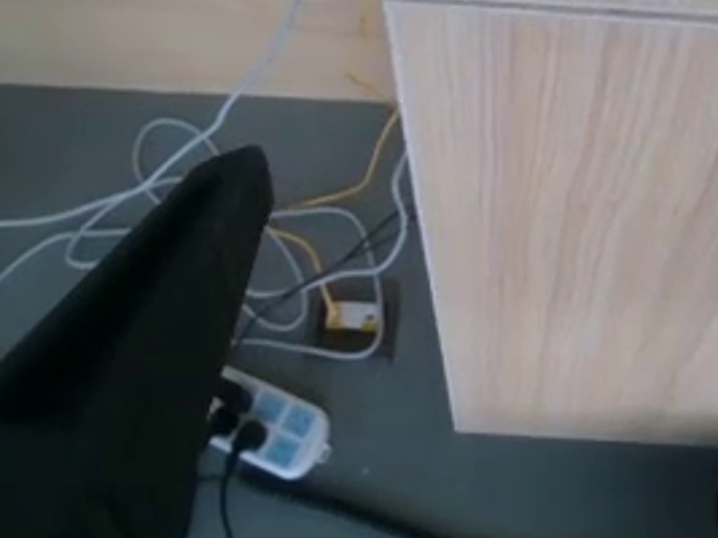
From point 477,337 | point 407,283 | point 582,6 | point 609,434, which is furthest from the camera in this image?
point 407,283

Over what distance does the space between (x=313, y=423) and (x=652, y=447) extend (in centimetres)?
35.3

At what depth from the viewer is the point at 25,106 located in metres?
1.13

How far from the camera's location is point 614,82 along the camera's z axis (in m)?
0.35

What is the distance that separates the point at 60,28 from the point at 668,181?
81.1cm

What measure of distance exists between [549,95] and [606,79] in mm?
27

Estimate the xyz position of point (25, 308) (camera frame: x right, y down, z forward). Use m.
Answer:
(-0.347, 0.039, 1.040)

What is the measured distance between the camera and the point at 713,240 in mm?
468

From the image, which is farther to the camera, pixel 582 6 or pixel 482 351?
pixel 482 351

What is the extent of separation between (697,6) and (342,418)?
713mm

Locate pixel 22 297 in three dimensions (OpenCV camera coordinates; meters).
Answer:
(-0.350, 0.028, 1.040)

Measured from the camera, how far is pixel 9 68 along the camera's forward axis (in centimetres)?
112.2

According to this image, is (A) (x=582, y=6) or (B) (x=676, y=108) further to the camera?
(B) (x=676, y=108)

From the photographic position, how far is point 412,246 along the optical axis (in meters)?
1.01

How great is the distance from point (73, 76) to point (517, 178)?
2.660ft

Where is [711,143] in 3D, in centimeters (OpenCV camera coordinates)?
(16.2, -5.7, 38.3)

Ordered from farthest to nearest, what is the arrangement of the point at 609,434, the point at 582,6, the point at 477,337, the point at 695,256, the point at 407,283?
the point at 407,283 → the point at 609,434 → the point at 477,337 → the point at 695,256 → the point at 582,6

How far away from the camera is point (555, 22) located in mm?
325

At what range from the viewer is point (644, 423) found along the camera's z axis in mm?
815

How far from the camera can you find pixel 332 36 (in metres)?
0.97

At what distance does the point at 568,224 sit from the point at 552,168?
0.197 ft

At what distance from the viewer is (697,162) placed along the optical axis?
39.9 cm

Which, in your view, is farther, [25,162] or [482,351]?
[25,162]
